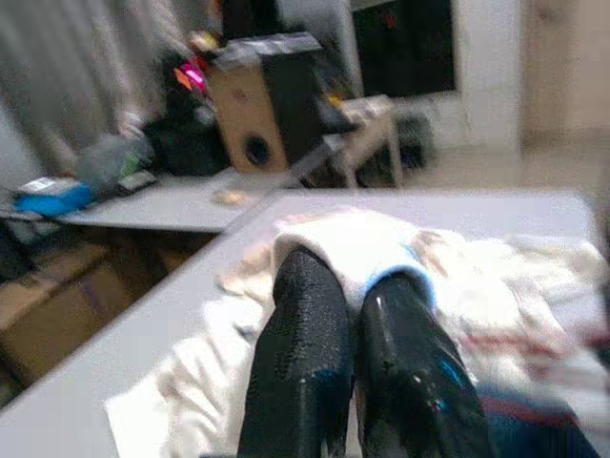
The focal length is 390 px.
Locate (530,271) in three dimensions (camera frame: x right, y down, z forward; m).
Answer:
(0.302, 0.055, 0.517)

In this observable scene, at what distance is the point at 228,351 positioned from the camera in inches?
19.95

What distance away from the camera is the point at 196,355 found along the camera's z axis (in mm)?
527

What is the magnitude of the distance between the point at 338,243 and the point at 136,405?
53.2 cm

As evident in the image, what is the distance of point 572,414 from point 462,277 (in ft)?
0.553

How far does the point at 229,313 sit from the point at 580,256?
50.7 centimetres

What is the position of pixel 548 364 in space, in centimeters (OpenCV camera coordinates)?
(26.4, 14.5, 41.7)

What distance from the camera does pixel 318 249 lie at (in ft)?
0.275

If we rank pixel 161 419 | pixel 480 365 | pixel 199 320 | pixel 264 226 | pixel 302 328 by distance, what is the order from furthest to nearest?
pixel 264 226 > pixel 199 320 > pixel 161 419 > pixel 480 365 > pixel 302 328

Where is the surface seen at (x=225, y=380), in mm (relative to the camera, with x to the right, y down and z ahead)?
(-92, 169, 436)

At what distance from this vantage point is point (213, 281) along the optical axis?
28.94 inches

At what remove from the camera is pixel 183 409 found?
16.39 inches

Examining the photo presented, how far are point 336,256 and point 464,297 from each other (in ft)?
1.245

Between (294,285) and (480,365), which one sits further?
(480,365)

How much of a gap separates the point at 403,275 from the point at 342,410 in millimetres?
29

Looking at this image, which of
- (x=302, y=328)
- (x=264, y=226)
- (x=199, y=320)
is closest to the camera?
(x=302, y=328)

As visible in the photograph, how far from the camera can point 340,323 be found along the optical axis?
0.215 ft

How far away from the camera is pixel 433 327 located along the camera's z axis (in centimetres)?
6.6

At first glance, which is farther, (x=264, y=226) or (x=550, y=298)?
(x=264, y=226)

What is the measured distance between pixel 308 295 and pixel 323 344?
0.010 meters

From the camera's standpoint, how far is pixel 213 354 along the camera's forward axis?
52.2 cm

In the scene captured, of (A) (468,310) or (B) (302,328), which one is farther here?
(A) (468,310)

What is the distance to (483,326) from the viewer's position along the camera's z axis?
0.379 metres
